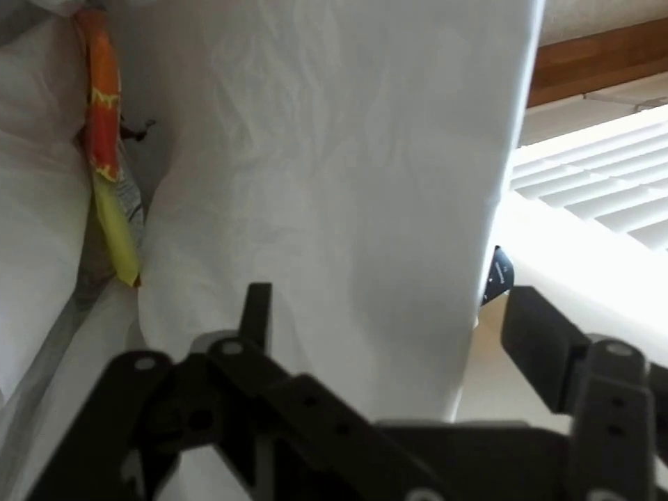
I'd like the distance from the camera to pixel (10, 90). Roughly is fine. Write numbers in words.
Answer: Twenty-two centimetres.
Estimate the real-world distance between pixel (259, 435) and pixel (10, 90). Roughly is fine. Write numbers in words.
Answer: Twenty-one centimetres.
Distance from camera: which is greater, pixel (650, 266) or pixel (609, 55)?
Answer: Pixel (609, 55).
